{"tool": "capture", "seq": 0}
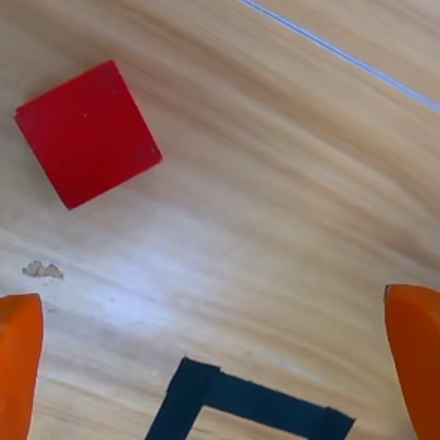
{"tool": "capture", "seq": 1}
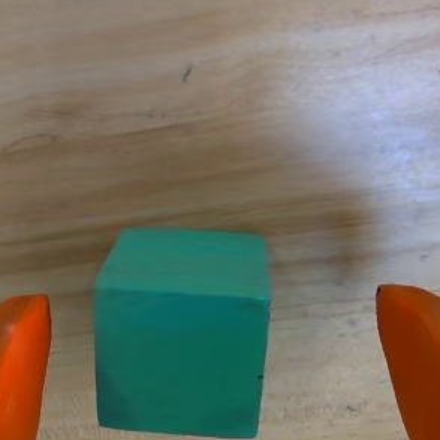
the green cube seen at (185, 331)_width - 1.6 inches.
